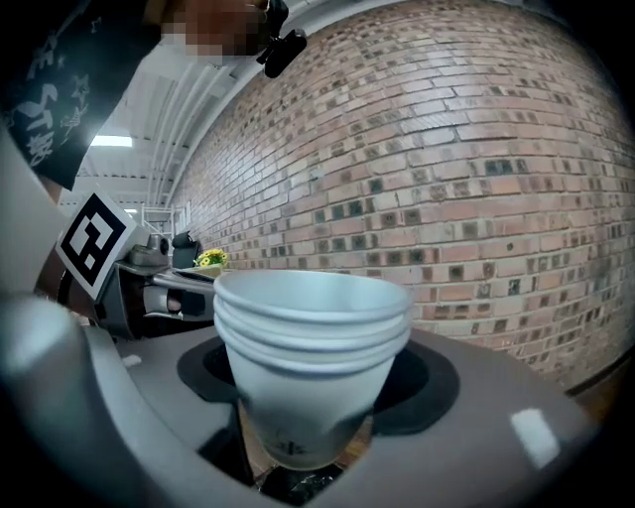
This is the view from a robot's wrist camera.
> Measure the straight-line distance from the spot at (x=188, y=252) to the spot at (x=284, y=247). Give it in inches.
Approximately 50.0in.
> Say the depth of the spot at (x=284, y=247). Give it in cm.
Approximately 66.3cm.
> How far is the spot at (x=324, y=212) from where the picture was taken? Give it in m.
Approximately 0.540m.
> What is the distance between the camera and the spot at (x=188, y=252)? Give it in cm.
Approximately 124.1cm.
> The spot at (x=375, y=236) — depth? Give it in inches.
Approximately 17.8in.
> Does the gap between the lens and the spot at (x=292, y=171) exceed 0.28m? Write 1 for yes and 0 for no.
1
